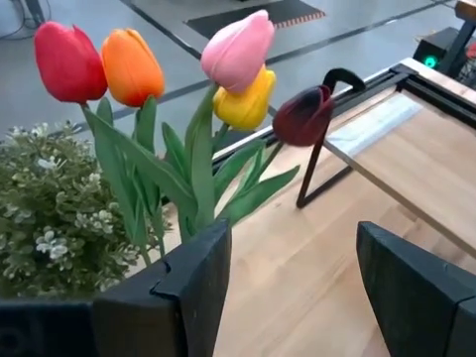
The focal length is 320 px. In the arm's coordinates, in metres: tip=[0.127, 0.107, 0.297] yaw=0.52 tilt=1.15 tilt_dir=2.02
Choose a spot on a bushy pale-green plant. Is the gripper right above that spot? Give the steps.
Bushy pale-green plant: pixel (19, 198)
Where the gripper would land: below the image
Error right in the image ≈ -0.179 m
Error up in the image ≈ 0.092 m
Image right, in the arm's axes = (cos(yaw), sin(yaw)) = (cos(0.52), sin(0.52)) = (0.868, 0.497)
Image up, in the arm's axes = (-sin(yaw), cos(yaw)) = (-0.497, 0.868)
Move = error right * image right + error up * image up = -0.179 * (0.868, 0.497) + 0.092 * (-0.497, 0.868) = (-0.201, -0.009) m
Target = tip + move = (0.127, 0.107) + (-0.201, -0.009) = (-0.074, 0.098) m
Length of the move = sqrt((-0.201)^2 + (-0.009)^2) = 0.201 m
Lined up (within 0.02 m)? 0.201 >= 0.02, so no
